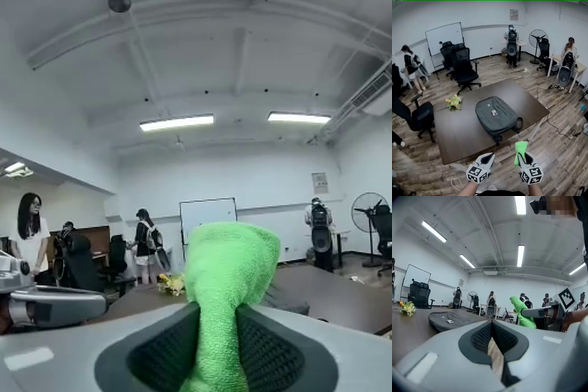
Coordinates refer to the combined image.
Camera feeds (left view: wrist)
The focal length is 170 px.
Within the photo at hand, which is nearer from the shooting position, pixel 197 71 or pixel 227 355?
pixel 227 355

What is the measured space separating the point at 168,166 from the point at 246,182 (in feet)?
6.027

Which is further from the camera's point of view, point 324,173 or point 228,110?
point 324,173

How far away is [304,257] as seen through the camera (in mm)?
3483

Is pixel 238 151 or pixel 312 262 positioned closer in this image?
pixel 312 262

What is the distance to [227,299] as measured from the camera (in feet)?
0.288

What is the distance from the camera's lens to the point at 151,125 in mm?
2713

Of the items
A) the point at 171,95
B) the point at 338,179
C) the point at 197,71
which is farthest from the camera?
the point at 338,179

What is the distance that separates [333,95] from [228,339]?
4.238m

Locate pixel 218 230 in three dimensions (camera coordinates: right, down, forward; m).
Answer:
(0.015, 0.023, 0.116)

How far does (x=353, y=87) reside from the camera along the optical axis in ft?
7.403

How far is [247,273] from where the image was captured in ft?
0.315

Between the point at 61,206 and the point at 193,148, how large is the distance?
3821 mm

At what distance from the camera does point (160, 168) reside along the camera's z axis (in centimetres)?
412.9

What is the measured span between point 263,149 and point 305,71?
2.026 m

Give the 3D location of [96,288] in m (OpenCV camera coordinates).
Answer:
(-0.918, 0.795, 1.340)

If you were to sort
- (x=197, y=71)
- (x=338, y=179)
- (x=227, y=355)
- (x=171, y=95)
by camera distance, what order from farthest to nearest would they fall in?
1. (x=338, y=179)
2. (x=171, y=95)
3. (x=197, y=71)
4. (x=227, y=355)

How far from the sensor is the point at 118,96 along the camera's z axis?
2752mm

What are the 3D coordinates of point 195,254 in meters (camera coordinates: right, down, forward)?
(-0.001, 0.039, 0.113)

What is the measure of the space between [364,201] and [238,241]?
12.934 ft

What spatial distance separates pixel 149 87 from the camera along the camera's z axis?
8.223 ft

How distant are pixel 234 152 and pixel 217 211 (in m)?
1.522

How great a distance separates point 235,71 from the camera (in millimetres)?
2444
